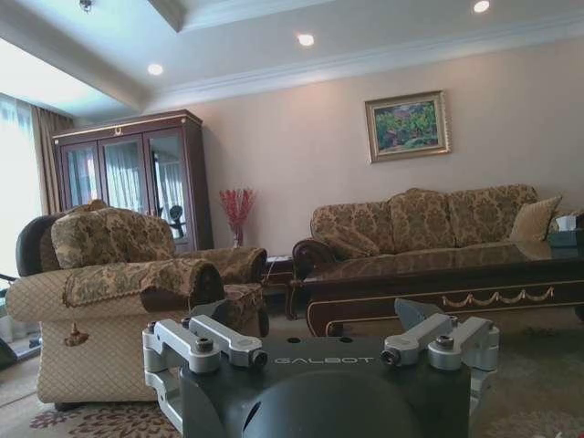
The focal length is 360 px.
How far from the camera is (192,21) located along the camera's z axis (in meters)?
2.860

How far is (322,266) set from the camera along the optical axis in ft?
7.213

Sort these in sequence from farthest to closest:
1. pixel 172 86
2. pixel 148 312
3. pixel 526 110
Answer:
pixel 172 86 → pixel 526 110 → pixel 148 312

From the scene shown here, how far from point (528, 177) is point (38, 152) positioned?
4829mm

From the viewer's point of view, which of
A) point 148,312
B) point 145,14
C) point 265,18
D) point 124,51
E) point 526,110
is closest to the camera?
point 148,312

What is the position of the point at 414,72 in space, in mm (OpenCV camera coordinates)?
(1207, -1519, 3557)

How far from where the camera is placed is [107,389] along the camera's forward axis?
62.36 inches

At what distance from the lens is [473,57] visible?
3472 millimetres

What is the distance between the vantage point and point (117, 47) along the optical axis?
3049mm

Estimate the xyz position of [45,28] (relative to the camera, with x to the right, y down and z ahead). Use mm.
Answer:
(-1862, -1474, 2674)

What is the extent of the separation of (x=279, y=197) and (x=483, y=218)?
1.921 meters

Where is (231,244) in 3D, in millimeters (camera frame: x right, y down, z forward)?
(-656, 203, 3804)

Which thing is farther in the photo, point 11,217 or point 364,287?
point 11,217

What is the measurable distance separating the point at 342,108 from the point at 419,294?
8.461 feet

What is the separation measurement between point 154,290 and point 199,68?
9.459 feet

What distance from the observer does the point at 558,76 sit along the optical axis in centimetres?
335.0

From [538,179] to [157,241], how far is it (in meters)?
3.399

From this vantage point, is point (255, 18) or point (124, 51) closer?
point (255, 18)

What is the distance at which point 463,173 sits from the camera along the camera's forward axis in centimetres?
347.8

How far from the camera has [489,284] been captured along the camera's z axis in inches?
59.70

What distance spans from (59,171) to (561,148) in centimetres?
497.9

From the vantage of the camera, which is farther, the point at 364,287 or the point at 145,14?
the point at 145,14

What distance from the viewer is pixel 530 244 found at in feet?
7.062
